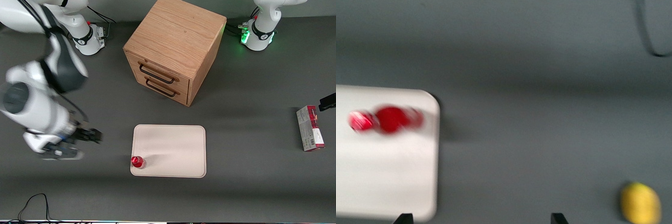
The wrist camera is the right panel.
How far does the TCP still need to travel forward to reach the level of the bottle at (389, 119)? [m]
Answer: About 0.187 m along the axis.
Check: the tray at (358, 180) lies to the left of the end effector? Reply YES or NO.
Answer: YES
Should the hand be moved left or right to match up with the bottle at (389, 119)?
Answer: Pretty sure it's left.
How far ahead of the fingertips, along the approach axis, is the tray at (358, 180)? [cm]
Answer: Still 32.2 cm.
